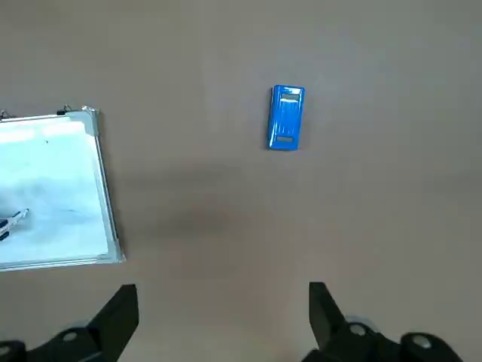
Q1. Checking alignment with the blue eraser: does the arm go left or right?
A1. right

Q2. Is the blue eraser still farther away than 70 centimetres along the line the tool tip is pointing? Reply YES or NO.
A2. NO

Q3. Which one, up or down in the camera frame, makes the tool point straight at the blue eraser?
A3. up

